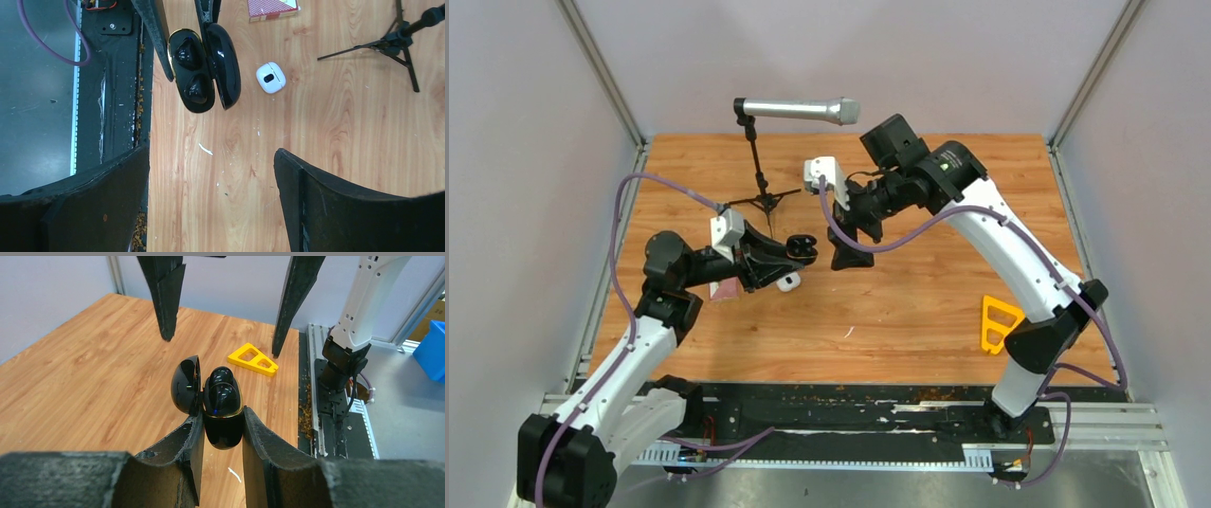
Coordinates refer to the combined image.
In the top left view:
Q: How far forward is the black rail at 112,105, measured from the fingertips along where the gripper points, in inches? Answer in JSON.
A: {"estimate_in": 9.2}
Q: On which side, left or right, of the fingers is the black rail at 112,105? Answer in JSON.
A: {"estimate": "left"}
